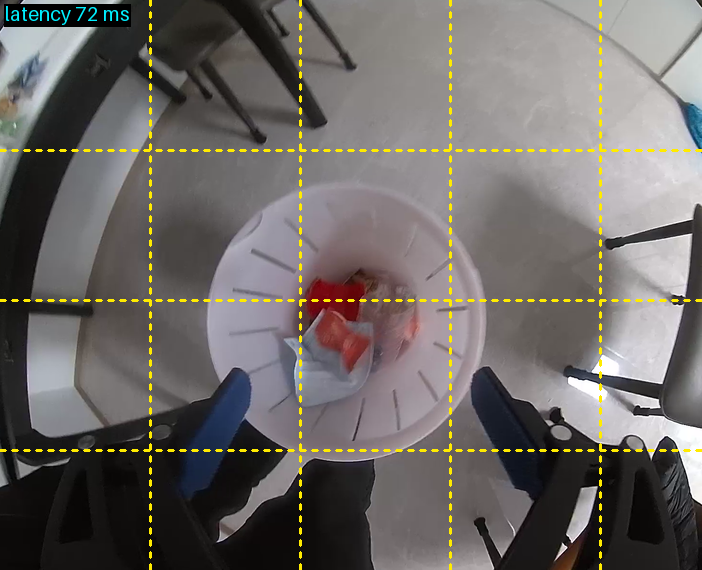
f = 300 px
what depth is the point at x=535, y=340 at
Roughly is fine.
706 millimetres.
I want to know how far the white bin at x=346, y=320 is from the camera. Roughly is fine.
412 millimetres.
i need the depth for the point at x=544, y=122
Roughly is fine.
740 millimetres.
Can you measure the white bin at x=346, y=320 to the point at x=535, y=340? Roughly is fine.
608 millimetres.
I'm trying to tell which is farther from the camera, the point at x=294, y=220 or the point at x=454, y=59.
The point at x=454, y=59.
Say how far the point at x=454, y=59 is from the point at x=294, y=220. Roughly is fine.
1010 millimetres.
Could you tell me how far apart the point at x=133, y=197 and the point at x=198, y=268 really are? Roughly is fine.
540 millimetres.
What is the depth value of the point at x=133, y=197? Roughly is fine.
974 millimetres.
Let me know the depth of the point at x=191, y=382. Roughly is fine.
860 millimetres.
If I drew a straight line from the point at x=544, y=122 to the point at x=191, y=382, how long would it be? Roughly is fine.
1494 millimetres.
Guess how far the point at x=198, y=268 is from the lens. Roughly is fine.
882 millimetres.
